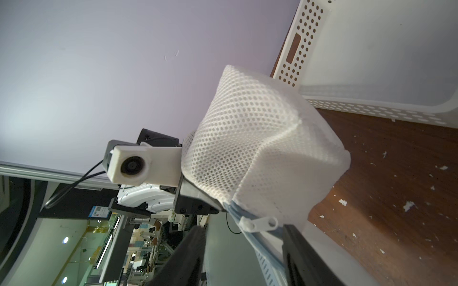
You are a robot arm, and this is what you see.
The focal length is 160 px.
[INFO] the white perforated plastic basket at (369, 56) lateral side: Right.
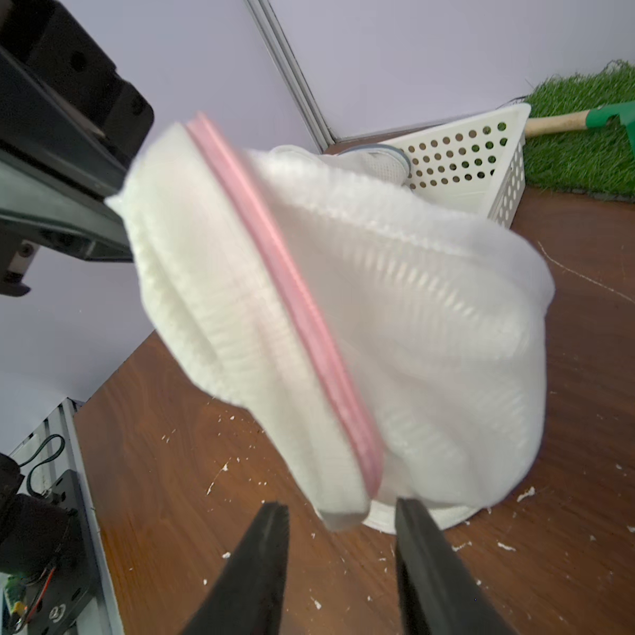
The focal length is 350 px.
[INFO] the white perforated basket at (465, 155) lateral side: Right.
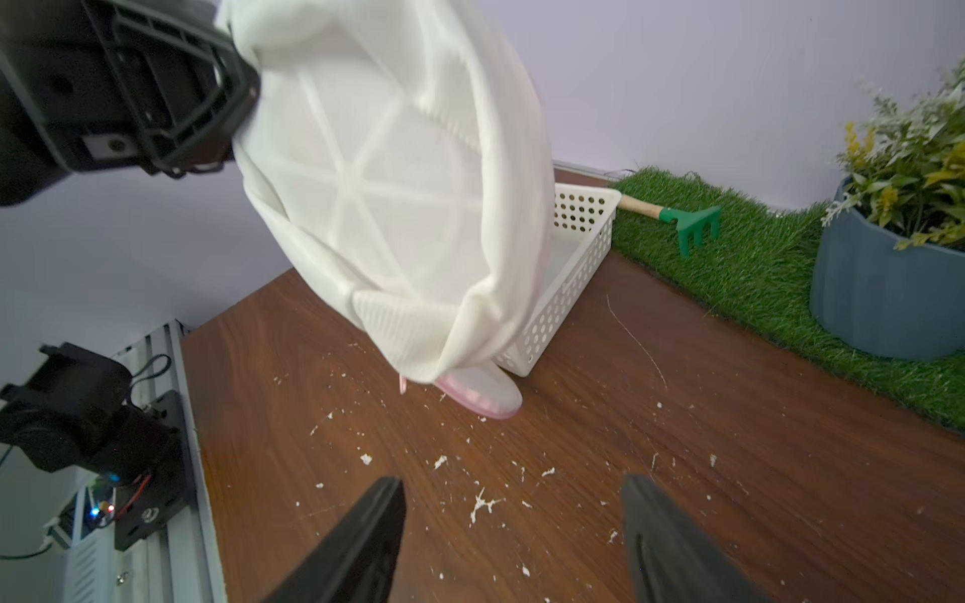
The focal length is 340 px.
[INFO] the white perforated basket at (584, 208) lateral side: Right.
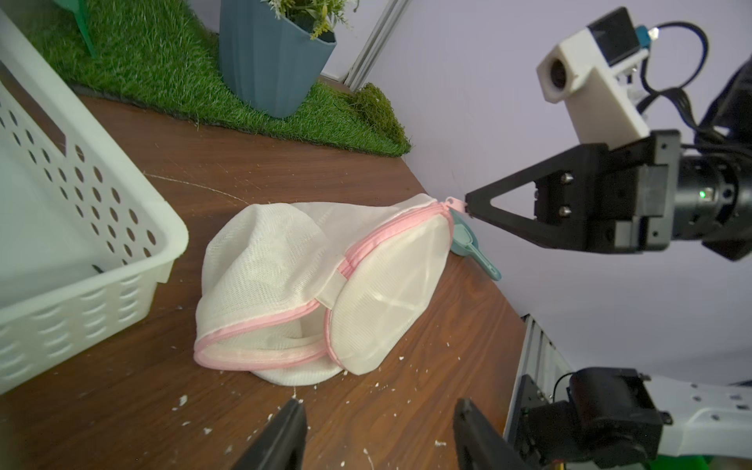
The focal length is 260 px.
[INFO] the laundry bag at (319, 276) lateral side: Left.
